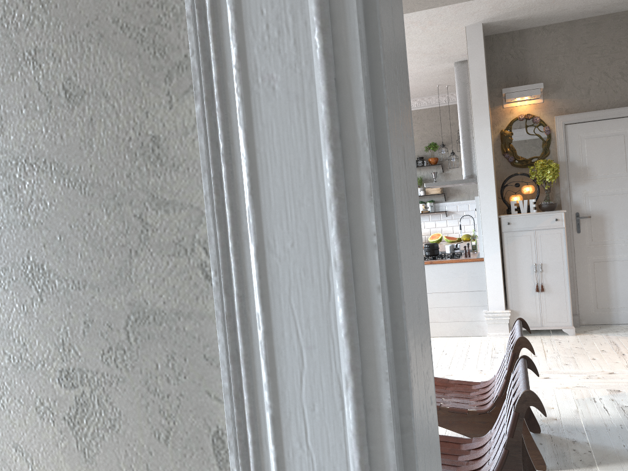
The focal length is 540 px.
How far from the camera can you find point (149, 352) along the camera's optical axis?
26.6 inches

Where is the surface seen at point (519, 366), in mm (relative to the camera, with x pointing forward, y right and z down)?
(2417, 811, 583)

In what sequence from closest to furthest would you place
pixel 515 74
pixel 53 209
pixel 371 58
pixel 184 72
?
pixel 371 58
pixel 184 72
pixel 53 209
pixel 515 74

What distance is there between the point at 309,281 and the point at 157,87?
0.30 m

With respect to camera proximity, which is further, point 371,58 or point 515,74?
point 515,74

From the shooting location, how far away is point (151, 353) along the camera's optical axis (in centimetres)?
67

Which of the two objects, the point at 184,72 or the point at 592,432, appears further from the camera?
the point at 592,432

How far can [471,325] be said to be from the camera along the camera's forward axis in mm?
5912

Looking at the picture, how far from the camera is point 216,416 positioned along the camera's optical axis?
65cm

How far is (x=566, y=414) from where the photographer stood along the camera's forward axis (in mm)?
3575

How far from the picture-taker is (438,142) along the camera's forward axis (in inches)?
363

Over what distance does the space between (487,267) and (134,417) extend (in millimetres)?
5414

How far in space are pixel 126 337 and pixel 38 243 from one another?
178mm

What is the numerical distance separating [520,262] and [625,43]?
253 centimetres

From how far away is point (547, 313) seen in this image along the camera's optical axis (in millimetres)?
5664

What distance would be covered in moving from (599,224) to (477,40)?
2.35 meters

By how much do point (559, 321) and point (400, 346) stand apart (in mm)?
5578

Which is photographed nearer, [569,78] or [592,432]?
[592,432]

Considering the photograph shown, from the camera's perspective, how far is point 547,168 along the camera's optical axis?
224 inches

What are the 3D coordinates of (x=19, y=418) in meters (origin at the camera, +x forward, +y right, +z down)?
(0.74, -0.44, 0.25)

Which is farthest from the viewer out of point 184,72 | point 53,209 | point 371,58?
point 53,209

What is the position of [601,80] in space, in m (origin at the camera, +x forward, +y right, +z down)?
(5.76, 2.80, -1.65)

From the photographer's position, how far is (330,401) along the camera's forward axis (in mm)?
584
